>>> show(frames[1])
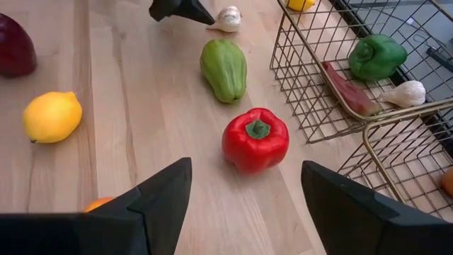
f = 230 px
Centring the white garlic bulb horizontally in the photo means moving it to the left.
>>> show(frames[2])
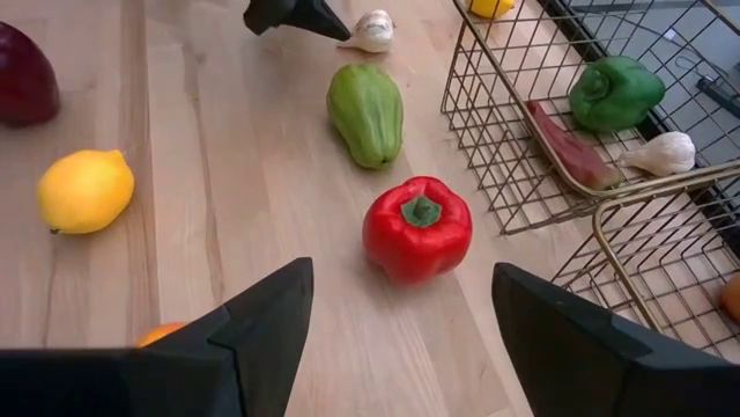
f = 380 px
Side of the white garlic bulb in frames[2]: right.
